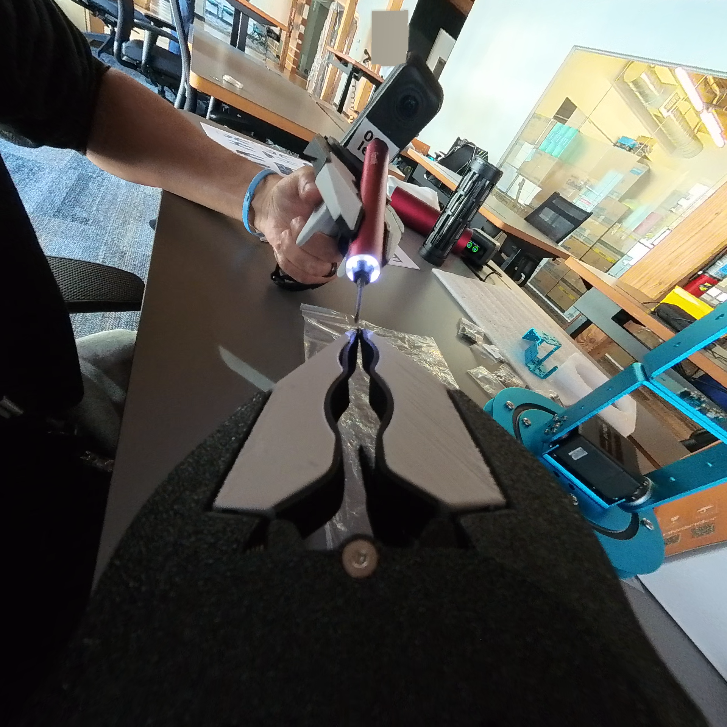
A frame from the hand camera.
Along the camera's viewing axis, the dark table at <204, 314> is 25.1 cm out.
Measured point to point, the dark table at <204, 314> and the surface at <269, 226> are 11.7 cm apart.
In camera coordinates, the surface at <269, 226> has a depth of 30.6 cm.
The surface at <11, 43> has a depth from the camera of 22.4 cm.
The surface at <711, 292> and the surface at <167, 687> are 419.5 cm apart.
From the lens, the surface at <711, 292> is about 273.4 cm away.
